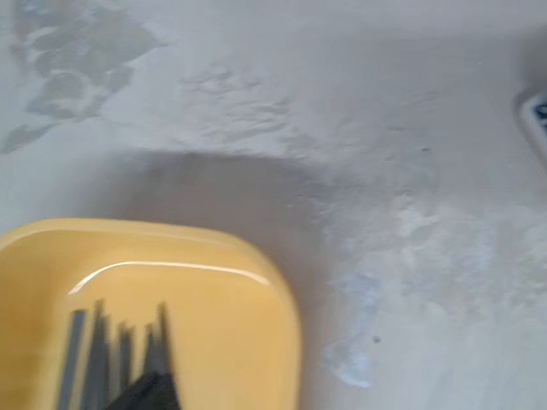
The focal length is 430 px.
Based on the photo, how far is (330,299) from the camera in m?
0.265

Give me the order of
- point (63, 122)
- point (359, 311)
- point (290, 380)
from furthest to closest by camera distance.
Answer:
point (63, 122) → point (359, 311) → point (290, 380)

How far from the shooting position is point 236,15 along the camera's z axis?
30.4 cm

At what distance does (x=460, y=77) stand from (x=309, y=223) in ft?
0.435

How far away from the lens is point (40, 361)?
291mm

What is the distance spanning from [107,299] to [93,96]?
123 millimetres

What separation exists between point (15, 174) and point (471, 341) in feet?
0.981

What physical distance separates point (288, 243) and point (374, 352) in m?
0.079

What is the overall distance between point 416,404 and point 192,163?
192 millimetres

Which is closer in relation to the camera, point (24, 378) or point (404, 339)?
point (404, 339)

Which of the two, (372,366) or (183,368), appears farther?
(183,368)

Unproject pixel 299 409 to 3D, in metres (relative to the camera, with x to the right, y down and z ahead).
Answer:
(0.018, 0.107, 0.261)

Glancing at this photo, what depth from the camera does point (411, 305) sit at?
0.253 meters

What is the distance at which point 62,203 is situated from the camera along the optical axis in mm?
311

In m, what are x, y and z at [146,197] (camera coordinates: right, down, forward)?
(-0.075, -0.006, 0.300)

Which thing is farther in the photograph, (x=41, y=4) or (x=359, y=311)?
(x=41, y=4)

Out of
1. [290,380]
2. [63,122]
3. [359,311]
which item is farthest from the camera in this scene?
[63,122]

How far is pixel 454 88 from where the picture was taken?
26.3 cm

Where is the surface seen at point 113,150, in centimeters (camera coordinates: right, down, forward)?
(-9.8, -3.5, 30.9)

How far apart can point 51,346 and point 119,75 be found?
6.24 inches

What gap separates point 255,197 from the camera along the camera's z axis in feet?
0.931

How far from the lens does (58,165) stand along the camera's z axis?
0.316m

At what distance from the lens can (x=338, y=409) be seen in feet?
0.841
